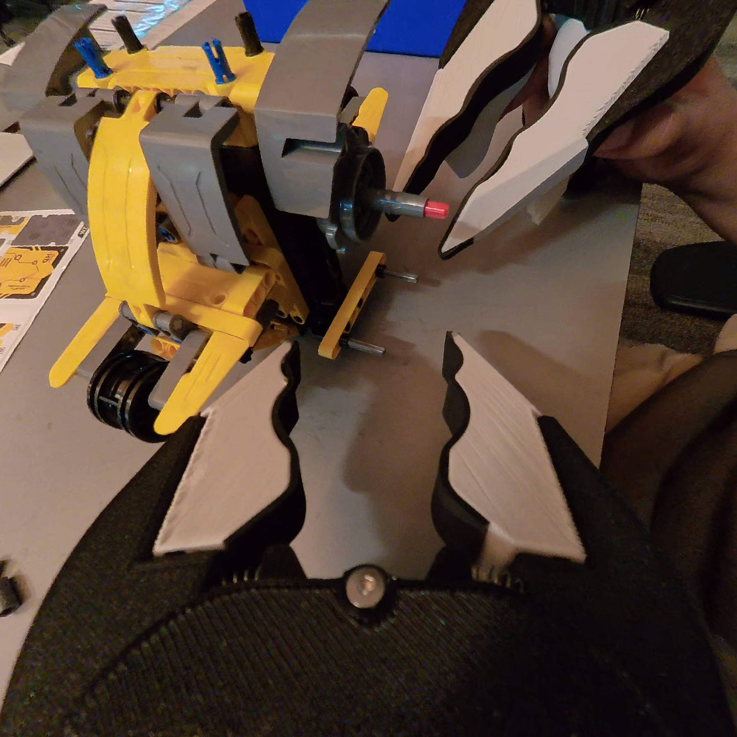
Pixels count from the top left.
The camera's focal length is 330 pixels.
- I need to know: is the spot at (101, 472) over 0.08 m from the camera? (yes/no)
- Yes
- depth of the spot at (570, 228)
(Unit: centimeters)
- ~21.6 cm
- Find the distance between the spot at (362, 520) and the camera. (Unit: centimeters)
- ~15.2 cm
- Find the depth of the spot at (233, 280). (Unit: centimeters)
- ~12.8 cm
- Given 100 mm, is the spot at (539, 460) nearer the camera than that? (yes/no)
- Yes
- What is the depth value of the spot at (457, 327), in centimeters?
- ~19.3 cm
